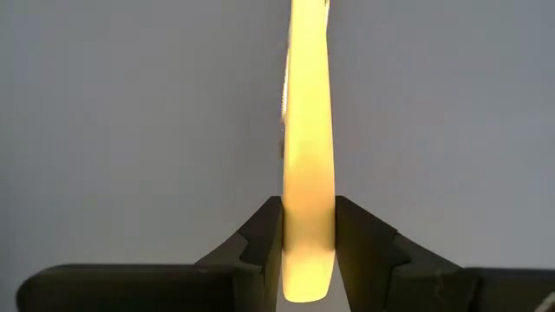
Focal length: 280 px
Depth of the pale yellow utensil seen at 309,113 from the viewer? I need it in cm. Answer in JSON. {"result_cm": 10}
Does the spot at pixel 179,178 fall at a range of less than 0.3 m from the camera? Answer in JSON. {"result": true}
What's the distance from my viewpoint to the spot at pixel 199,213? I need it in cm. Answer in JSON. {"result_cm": 15}
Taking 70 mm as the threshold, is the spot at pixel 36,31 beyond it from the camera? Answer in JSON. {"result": true}
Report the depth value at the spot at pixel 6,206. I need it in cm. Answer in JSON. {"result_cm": 14}
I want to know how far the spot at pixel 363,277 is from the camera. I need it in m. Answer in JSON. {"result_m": 0.07}
